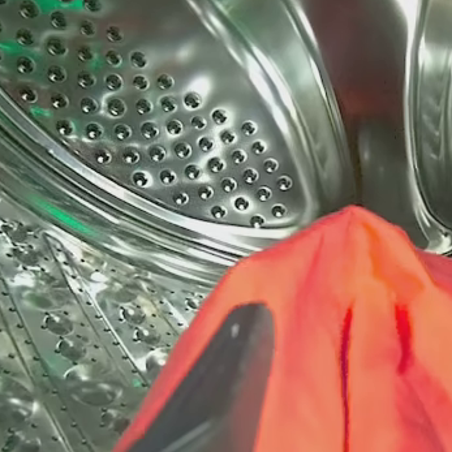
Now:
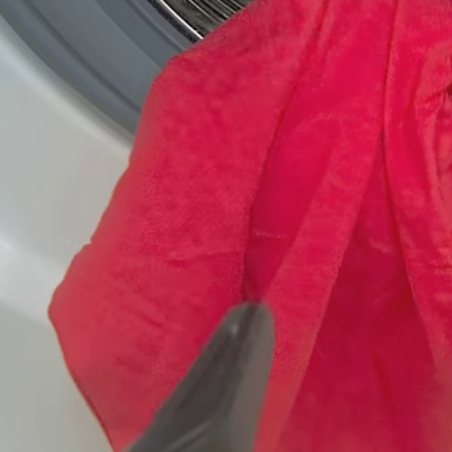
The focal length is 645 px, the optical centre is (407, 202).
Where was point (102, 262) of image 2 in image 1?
out of view
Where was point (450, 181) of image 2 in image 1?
out of view
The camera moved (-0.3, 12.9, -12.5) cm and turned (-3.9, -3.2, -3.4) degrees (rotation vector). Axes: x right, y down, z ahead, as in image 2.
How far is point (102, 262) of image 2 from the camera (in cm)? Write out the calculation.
Match in image 1: out of view, so can't triangulate
Estimated depth ~ 18.5 cm
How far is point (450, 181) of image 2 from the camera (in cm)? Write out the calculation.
Match in image 1: out of view, so can't triangulate
Estimated depth ~ 21.7 cm
